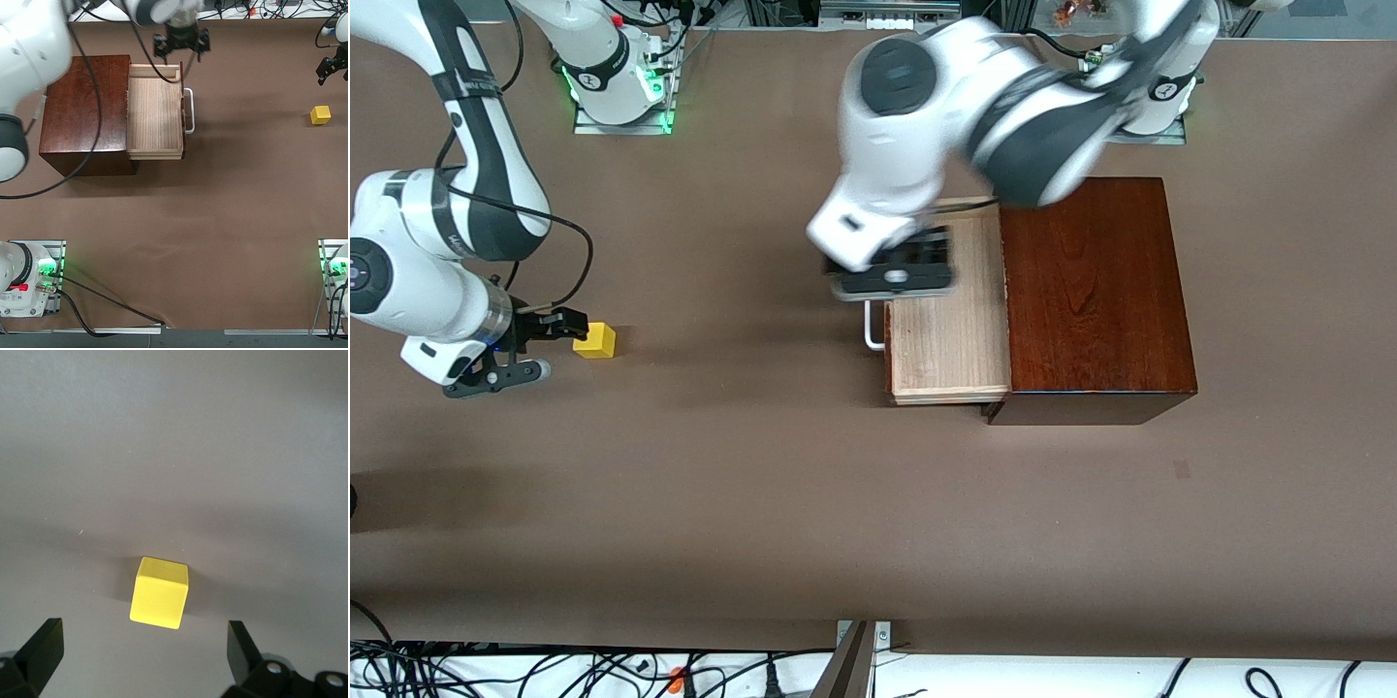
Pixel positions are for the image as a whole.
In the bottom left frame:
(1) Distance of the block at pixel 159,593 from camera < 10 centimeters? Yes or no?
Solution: no
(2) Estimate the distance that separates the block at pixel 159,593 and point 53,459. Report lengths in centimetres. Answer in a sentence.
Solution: In the real scene, the block at pixel 159,593 and point 53,459 are separated by 16.9 centimeters, point to point.
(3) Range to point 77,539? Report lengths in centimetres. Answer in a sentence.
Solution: The distance between the lens and point 77,539 is 30.1 centimeters.
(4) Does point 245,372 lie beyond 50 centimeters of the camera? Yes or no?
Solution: no
